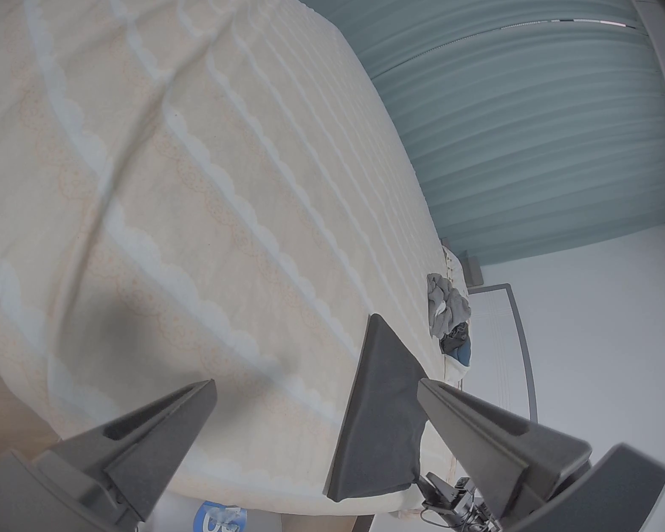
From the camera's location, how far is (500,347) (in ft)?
3.79

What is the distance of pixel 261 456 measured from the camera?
0.377 ft

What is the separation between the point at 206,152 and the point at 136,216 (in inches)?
2.87

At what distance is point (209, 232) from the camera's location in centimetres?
12.7

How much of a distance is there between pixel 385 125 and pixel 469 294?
138.8cm

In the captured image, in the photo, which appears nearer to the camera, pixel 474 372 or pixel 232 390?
pixel 232 390

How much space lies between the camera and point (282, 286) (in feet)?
0.56

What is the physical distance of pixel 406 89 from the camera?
3.709 feet

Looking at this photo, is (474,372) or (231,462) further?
(474,372)

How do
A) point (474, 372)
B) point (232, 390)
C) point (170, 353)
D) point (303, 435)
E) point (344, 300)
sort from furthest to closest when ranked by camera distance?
point (474, 372) > point (344, 300) > point (303, 435) > point (232, 390) > point (170, 353)

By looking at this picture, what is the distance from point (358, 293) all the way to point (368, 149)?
1.190 ft

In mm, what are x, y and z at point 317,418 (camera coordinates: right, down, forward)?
(-12, 135, 169)

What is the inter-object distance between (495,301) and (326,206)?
171.6cm

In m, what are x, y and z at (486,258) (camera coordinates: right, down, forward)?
(1.327, -0.079, 1.696)

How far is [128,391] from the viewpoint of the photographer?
6.7cm

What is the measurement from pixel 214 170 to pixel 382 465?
0.38 metres

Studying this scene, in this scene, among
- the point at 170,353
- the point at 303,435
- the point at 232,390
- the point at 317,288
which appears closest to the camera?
the point at 170,353

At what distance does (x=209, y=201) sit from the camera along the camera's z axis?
0.13 m

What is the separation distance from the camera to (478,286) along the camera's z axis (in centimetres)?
161.2

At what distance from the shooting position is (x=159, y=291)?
94 millimetres

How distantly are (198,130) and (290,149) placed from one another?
0.350ft

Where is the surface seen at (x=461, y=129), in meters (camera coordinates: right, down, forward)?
(0.835, -0.878, 1.180)

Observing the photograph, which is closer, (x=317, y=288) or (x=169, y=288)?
(x=169, y=288)
